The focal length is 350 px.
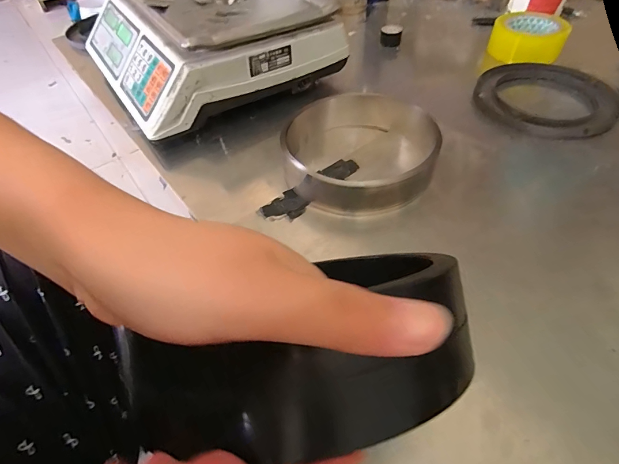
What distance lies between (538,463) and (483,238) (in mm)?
190

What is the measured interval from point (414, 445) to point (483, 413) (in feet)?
0.188

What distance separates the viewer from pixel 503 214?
1.214 feet

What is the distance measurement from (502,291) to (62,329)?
17.24 inches

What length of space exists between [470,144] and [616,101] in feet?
0.812

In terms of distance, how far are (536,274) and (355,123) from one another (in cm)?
28.2

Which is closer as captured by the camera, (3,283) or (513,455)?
(513,455)

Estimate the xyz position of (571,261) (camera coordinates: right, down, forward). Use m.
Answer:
(0.243, 0.027, 0.330)

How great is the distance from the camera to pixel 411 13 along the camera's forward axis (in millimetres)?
740

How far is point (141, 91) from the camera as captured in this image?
0.459 metres

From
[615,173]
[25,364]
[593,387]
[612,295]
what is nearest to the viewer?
[593,387]

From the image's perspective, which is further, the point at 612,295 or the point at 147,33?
the point at 147,33

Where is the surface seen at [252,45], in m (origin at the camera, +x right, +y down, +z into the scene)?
(-0.073, -0.238, 0.443)

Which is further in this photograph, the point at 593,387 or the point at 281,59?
the point at 281,59

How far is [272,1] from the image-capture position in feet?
1.618

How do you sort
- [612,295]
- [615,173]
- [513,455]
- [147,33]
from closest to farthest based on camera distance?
1. [513,455]
2. [612,295]
3. [615,173]
4. [147,33]

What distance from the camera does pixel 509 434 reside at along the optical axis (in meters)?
0.245

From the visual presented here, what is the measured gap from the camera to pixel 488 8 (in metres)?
0.755

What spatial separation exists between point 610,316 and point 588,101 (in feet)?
1.216

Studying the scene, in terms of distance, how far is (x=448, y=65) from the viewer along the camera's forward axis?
0.823 meters

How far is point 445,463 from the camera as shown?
233mm

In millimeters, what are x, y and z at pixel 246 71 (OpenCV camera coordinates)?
(-83, -211, 457)

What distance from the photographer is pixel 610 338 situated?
0.284 m
